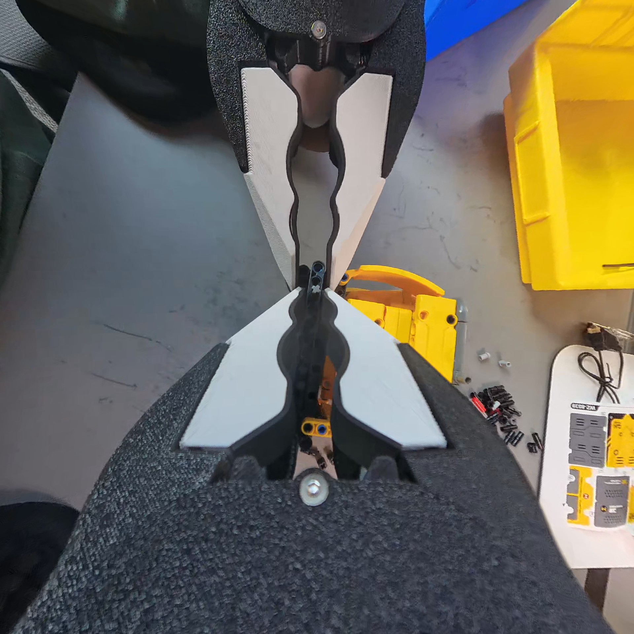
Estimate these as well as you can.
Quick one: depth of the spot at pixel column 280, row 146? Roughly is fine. I'd say 0.12 metres.
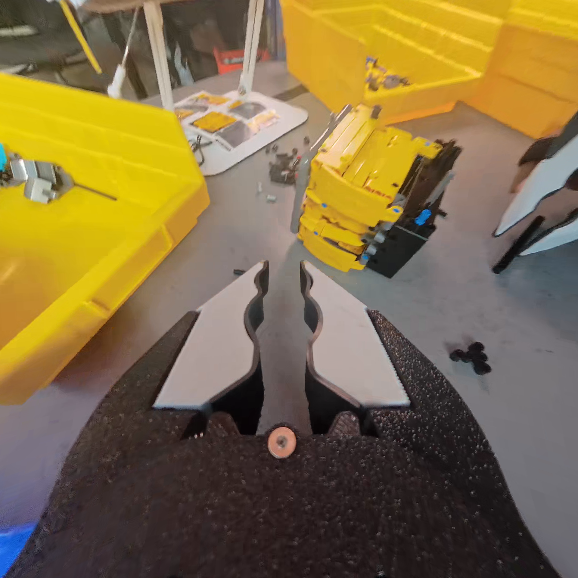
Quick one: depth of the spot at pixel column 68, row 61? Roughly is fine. I'd say 1.50 metres.
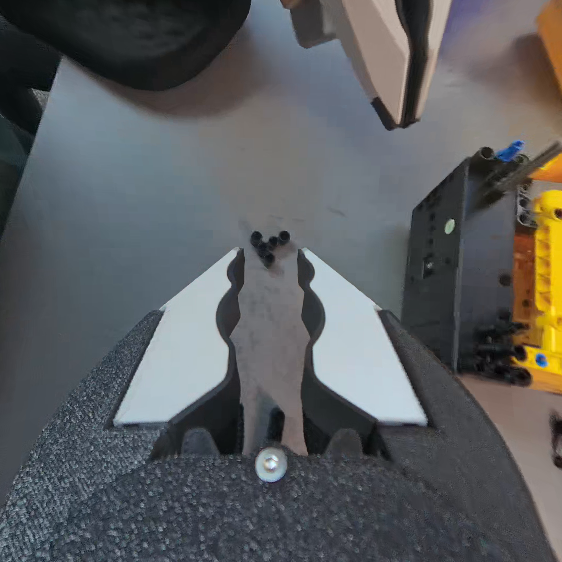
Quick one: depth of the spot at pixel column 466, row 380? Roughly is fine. I'd say 0.20 metres.
